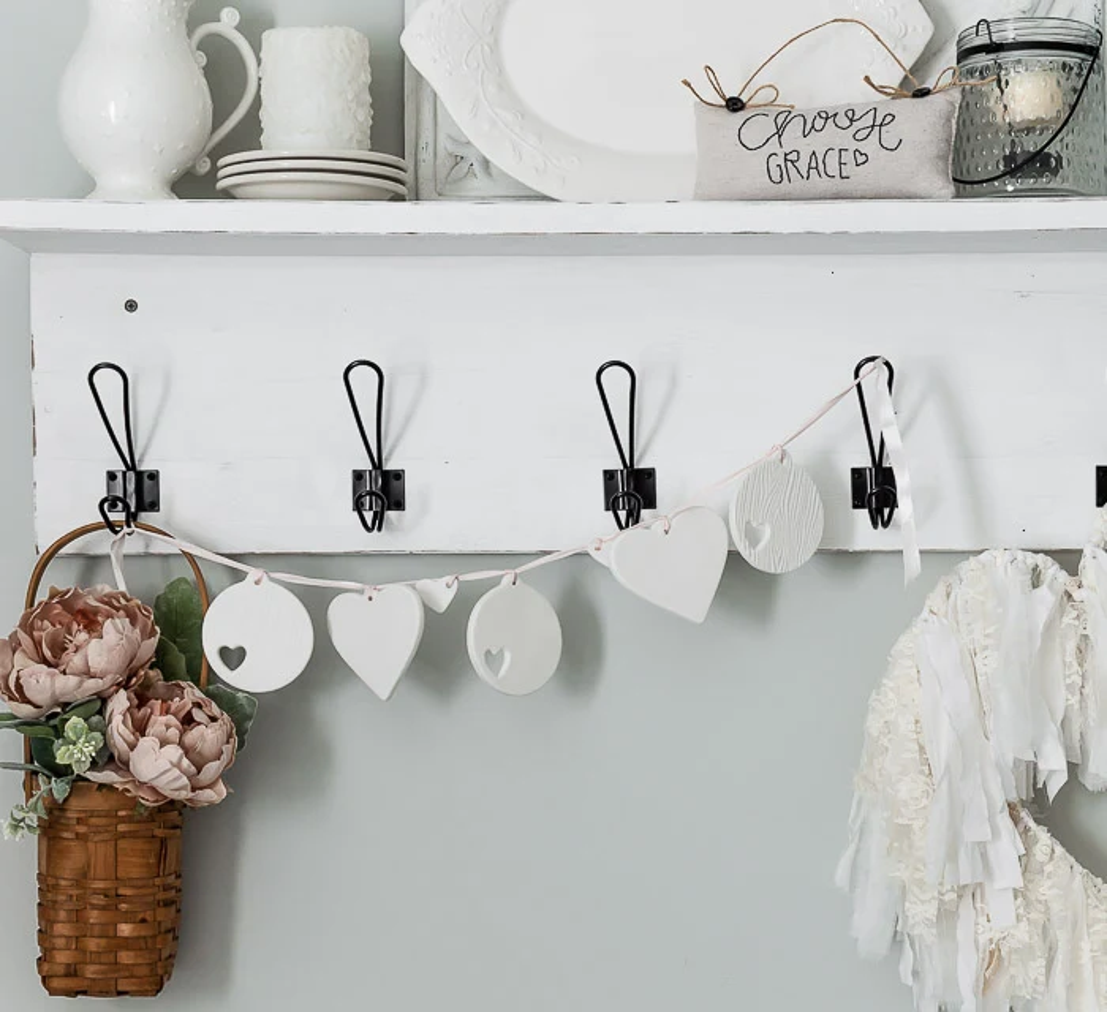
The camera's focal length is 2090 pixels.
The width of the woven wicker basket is ten centimetres.
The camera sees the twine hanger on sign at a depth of one hundred fifty-four centimetres.
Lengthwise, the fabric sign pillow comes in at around eighteen centimetres.
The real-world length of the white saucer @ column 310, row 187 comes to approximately fourteen centimetres.
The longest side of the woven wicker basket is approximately thirty-four centimetres.
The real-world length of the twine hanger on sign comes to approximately twenty-three centimetres.
